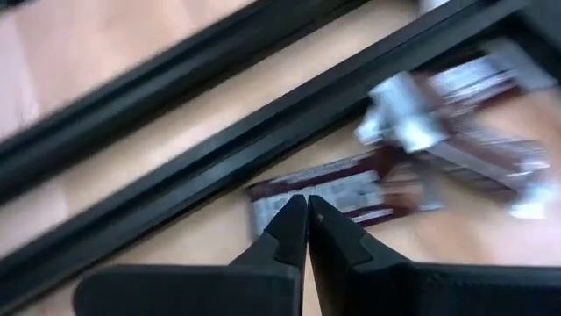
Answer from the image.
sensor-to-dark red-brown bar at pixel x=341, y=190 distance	4.9 inches
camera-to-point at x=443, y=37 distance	5.0 inches
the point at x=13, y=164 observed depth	5.2 inches
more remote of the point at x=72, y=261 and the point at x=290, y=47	the point at x=290, y=47
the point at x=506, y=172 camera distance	4.5 inches
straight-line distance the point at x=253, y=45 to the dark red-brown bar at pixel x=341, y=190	3.2 inches
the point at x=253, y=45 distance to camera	5.5 inches
